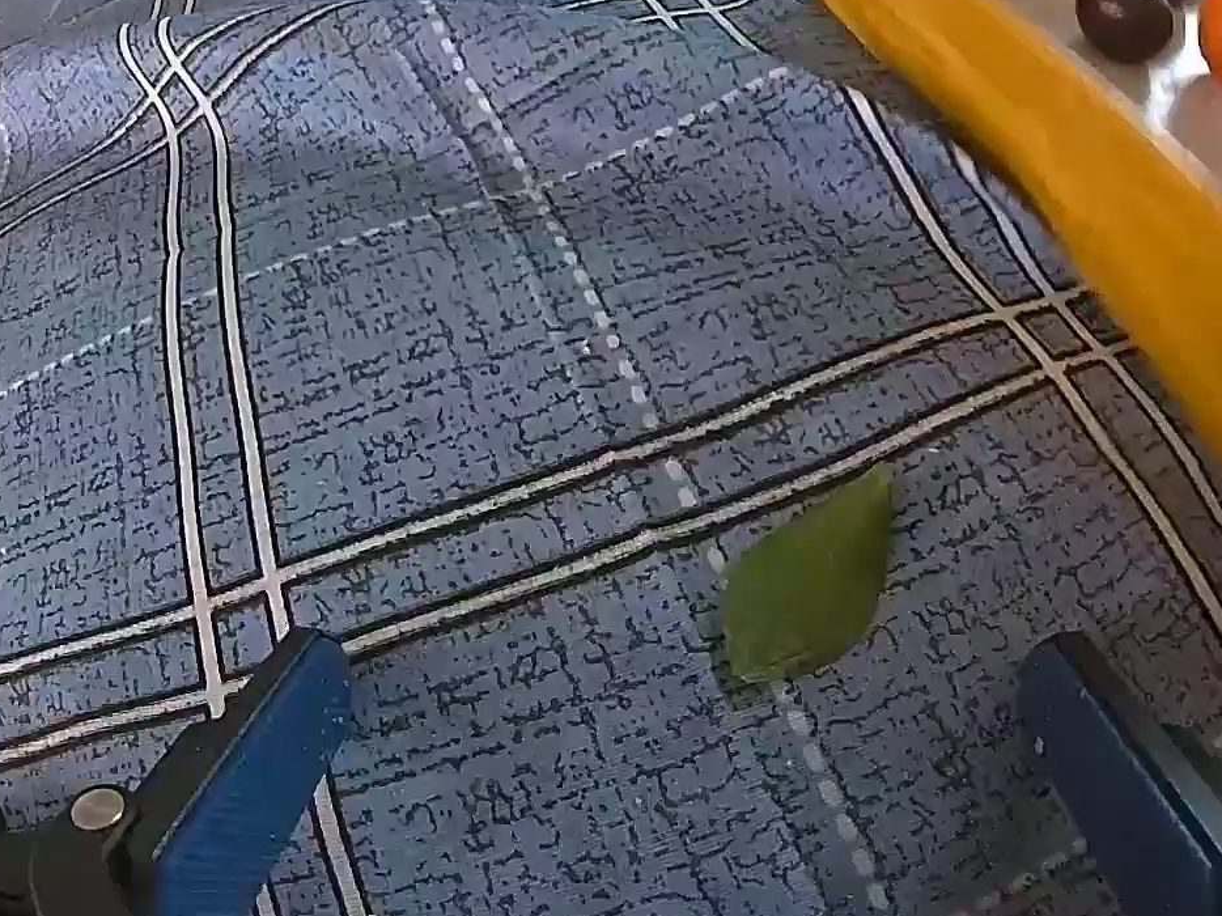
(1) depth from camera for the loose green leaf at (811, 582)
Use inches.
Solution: 4.7 inches or so.
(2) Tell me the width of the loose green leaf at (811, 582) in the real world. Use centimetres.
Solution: My estimate is 2.2 centimetres.
